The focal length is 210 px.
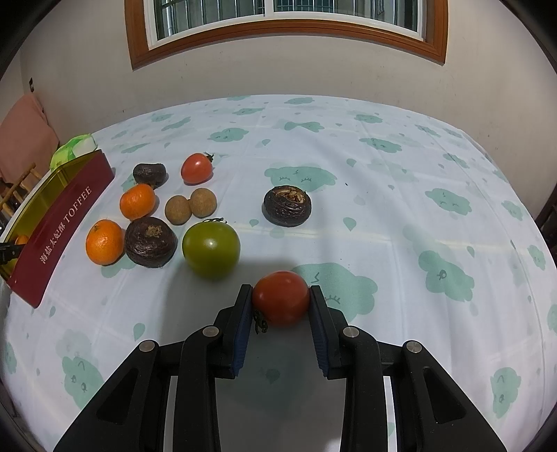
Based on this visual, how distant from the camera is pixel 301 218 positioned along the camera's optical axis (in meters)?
0.161

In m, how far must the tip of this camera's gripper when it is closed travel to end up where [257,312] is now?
0.024

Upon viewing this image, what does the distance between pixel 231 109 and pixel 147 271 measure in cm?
38.8

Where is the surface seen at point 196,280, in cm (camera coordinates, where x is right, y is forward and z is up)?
(-5.7, 13.9, -3.1)

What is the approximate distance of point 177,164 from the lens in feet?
0.809

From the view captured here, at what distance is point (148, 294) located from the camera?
0.131 metres

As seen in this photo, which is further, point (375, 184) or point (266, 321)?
point (375, 184)

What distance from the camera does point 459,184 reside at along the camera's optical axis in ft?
0.699

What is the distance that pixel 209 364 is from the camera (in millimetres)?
63

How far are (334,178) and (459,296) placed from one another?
0.529 ft

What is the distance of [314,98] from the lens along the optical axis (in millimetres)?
425

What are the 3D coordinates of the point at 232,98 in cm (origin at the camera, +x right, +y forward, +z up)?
(-11.8, 45.1, 34.5)

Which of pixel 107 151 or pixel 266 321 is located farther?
pixel 107 151

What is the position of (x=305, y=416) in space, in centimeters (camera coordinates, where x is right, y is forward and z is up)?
(1.4, 8.2, -9.4)

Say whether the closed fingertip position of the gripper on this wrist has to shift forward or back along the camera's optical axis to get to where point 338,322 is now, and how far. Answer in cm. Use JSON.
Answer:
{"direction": "back", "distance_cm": 4.4}

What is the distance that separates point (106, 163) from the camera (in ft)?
0.745

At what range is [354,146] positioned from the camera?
0.844 ft

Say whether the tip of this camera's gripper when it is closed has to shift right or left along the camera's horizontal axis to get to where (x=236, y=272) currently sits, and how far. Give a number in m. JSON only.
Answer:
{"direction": "left", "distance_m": 0.030}

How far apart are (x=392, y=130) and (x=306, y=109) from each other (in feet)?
0.558

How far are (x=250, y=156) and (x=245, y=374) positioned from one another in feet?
0.732

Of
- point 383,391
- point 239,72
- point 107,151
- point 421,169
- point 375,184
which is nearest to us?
point 383,391

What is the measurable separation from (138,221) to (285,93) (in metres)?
0.905

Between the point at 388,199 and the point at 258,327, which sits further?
the point at 388,199

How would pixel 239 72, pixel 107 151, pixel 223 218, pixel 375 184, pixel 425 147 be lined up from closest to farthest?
1. pixel 223 218
2. pixel 375 184
3. pixel 425 147
4. pixel 107 151
5. pixel 239 72

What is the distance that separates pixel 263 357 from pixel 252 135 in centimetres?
28.2

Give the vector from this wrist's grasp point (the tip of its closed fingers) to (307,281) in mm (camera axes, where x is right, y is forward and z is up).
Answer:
(17, 7, 7)

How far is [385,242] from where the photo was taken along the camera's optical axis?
15.4cm
